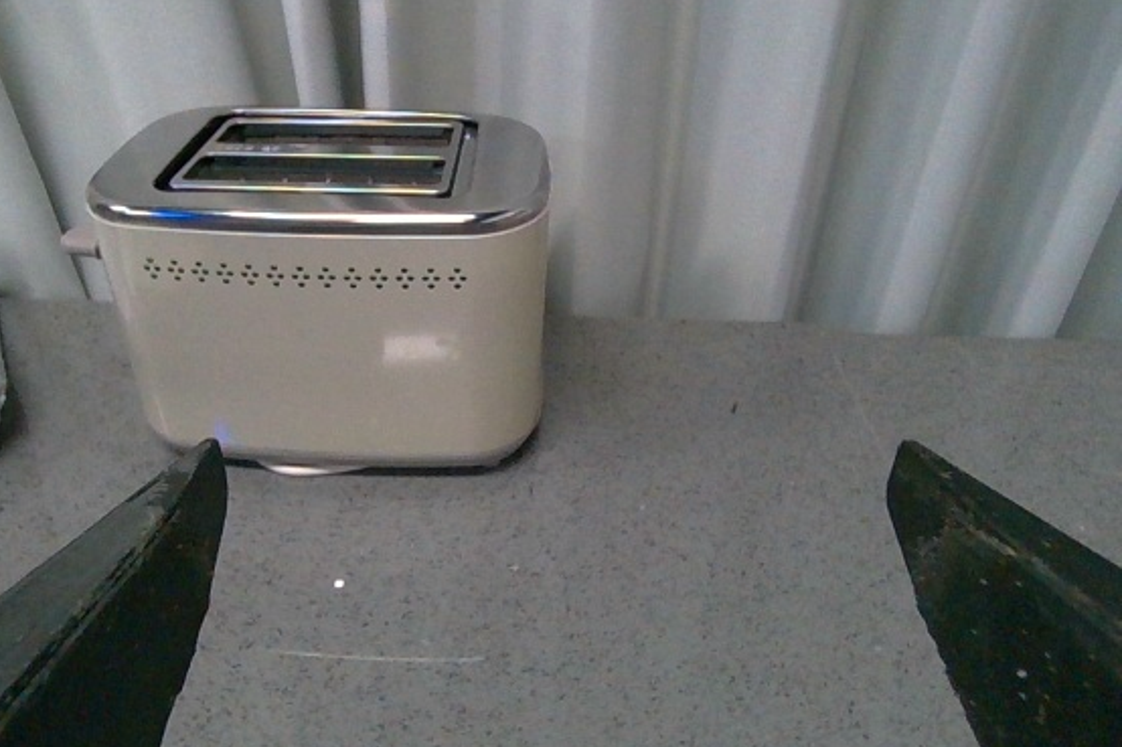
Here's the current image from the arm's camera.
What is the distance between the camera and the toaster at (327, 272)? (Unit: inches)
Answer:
That's 16.1in.
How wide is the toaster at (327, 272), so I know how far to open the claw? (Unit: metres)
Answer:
0.233m
